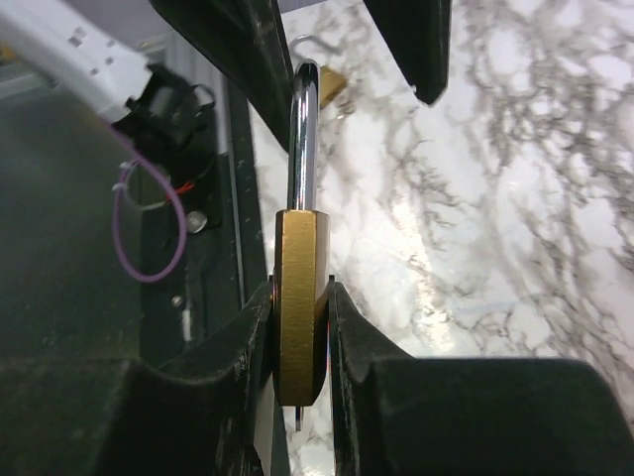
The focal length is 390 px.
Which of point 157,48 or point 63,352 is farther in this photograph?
point 157,48

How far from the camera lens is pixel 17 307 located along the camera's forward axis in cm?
50.3

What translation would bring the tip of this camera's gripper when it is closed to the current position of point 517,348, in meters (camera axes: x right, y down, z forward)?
(0.198, 0.085, 0.224)

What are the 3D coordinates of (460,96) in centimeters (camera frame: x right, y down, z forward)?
(17.9, -18.2, 49.2)

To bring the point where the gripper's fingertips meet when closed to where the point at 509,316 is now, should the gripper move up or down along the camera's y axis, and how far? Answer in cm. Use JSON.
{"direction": "down", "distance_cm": 5.7}

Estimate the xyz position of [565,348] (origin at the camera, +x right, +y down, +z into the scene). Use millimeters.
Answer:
(233, 103, 365)

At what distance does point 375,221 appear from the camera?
1.480 ft

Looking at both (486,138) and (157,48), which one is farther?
(157,48)

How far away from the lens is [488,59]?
0.50 meters

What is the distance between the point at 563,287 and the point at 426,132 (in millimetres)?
233

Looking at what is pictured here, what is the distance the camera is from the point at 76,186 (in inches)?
22.10

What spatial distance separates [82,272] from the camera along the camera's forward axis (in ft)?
1.65

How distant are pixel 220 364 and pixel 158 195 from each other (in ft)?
1.62

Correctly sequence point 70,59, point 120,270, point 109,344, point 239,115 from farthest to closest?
1. point 239,115
2. point 120,270
3. point 109,344
4. point 70,59

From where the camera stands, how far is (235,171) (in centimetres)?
52.4

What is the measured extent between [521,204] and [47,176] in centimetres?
65.7

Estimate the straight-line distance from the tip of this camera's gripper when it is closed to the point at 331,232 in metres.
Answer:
0.31

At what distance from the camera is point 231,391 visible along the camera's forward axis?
6.8 cm

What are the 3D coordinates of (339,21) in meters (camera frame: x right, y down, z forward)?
(0.030, -0.330, 0.583)

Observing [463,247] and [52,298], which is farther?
[52,298]

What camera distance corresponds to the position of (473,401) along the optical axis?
3.2 centimetres

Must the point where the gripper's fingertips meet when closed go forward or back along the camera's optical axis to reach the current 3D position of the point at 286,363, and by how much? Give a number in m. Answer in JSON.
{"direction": "back", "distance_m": 0.041}

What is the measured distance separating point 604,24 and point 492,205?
0.974 feet

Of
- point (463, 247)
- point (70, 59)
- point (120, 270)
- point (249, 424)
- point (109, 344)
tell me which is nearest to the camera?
point (249, 424)

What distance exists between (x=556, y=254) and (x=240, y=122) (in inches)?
16.91

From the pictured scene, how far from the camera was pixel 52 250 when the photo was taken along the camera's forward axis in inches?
20.75

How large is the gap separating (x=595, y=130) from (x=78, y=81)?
0.55 meters
